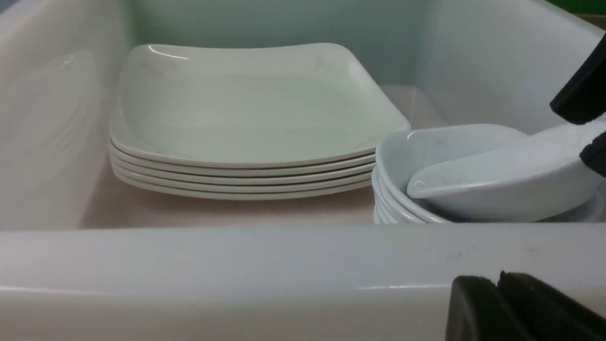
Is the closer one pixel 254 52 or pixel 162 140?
pixel 162 140

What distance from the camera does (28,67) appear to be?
29.4 cm

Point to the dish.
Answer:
(504,181)

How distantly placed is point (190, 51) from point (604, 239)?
44.4cm

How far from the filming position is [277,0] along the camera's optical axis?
0.534 meters

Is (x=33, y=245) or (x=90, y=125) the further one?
(x=90, y=125)

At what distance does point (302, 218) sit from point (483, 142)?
0.436 feet

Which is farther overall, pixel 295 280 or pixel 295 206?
pixel 295 206

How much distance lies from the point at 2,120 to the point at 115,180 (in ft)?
0.447

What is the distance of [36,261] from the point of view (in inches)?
5.12

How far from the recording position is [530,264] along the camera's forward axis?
0.430 ft

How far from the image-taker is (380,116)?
426mm

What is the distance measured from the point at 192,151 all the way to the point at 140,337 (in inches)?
11.03

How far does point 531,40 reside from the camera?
1.270 ft

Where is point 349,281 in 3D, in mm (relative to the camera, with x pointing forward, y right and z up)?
(127, 11, -27)

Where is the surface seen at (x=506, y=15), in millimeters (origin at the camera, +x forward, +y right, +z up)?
(422, 164, 125)

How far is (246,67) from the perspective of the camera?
516 mm

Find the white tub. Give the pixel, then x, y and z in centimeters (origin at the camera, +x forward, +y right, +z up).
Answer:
(217,267), at (13.0, -2.1, -2.4)

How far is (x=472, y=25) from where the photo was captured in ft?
1.563
